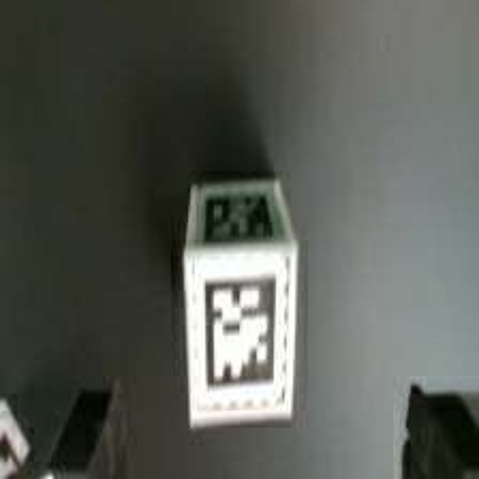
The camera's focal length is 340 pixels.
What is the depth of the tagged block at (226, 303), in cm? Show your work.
Real size: about 3.0 cm
Opposite edges: (187, 303), (294, 303)
Apparent size = 294 - 187 = 107 px
Depth = focal length * real size / apparent size = 340 * 3.0 / 107 = 9.5 cm
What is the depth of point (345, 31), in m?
0.110
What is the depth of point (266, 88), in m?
0.112
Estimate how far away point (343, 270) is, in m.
0.129
